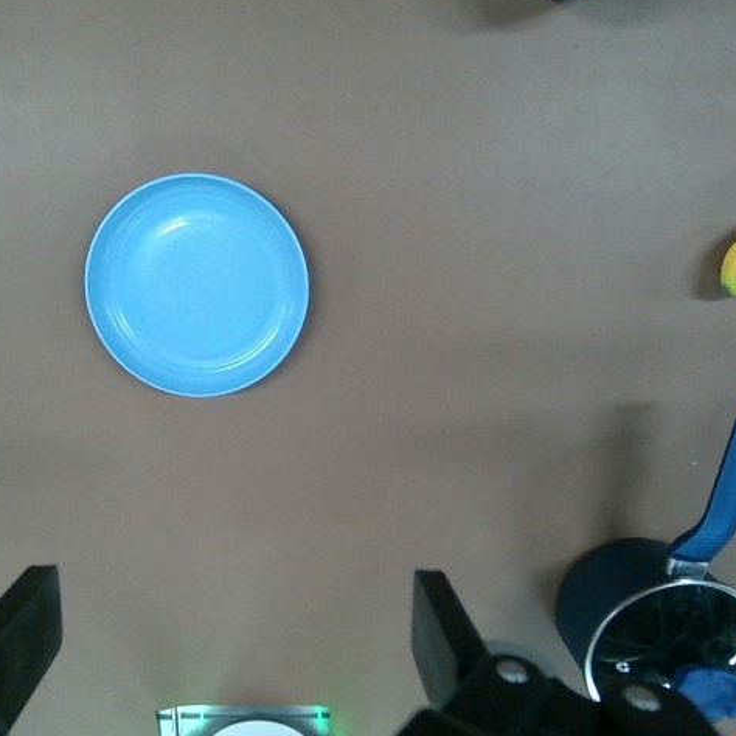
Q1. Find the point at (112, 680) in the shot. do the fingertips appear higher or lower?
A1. higher

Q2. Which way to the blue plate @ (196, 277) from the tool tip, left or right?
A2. left

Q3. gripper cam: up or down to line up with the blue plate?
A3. up

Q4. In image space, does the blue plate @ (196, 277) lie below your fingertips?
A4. no

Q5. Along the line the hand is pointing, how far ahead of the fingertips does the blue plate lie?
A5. around 39.9 cm

